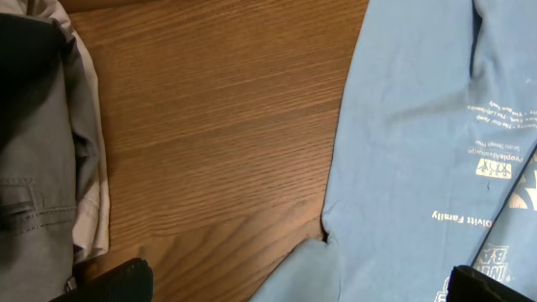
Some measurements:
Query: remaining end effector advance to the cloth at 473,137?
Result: Roughly 24.7 centimetres.
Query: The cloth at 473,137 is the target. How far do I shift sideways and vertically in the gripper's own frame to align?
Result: Right 18.6 centimetres / down 4.8 centimetres.
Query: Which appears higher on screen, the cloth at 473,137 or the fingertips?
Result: The cloth at 473,137.
